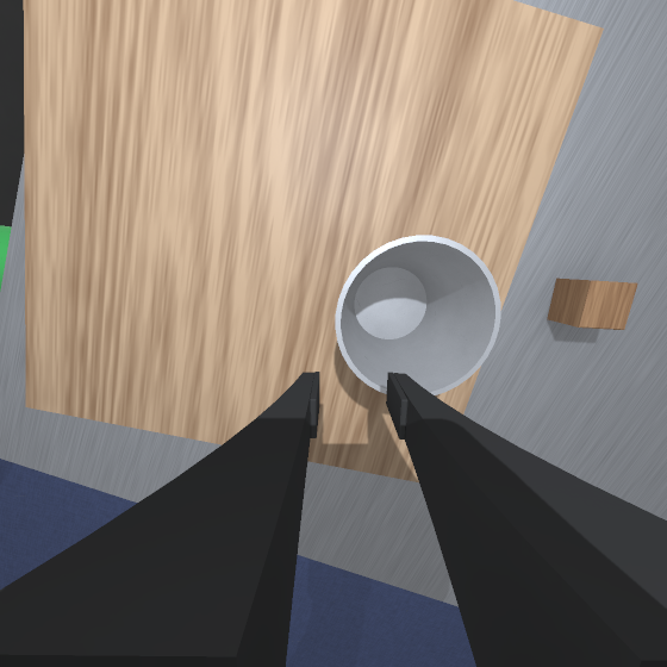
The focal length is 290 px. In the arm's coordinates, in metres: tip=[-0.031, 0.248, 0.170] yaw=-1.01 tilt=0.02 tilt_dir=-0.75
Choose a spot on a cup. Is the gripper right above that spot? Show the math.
Cup: at (418, 313)
Going straight down, the gripper lands at: (343, 336)
Error right in the image ≈ 0.060 m
Error up in the image ≈ 0.020 m
Image right, in the arm's axes = (cos(yaw), sin(yaw)) = (cos(-1.01), sin(-1.01)) = (0.532, -0.847)
Image up, in the arm's axes = (-sin(yaw), cos(yaw)) = (0.847, 0.532)
Move = error right * image right + error up * image up = 0.060 * (0.532, -0.847) + 0.020 * (0.847, 0.532) = (0.049, -0.040) m
New position = tip + move = (-0.031, 0.248) + (0.049, -0.040) = (0.018, 0.208) m
Length of the move = sqrt(0.049^2 + (-0.040)^2) = 0.063 m
Lined up (within 0.02 m)? 0.063 >= 0.02, so no
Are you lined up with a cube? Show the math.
Cube: at (592, 303)
Going straight down, the gripper lands at: (343, 336)
Error right in the image ≈ 0.174 m
Error up in the image ≈ 0.034 m
Image right, in the arm's axes = (cos(yaw), sin(yaw)) = (cos(-1.01), sin(-1.01)) = (0.532, -0.847)
Image up, in the arm's axes = (-sin(yaw), cos(yaw)) = (0.847, 0.532)
Move = error right * image right + error up * image up = 0.174 * (0.532, -0.847) + 0.034 * (0.847, 0.532) = (0.121, -0.129) m
New position = tip + move = (-0.031, 0.248) + (0.121, -0.129) = (0.090, 0.119) m
Length of the move = sqrt(0.121^2 + (-0.129)^2) = 0.177 m
Lined up (within 0.02 m)? 0.177 >= 0.02, so no
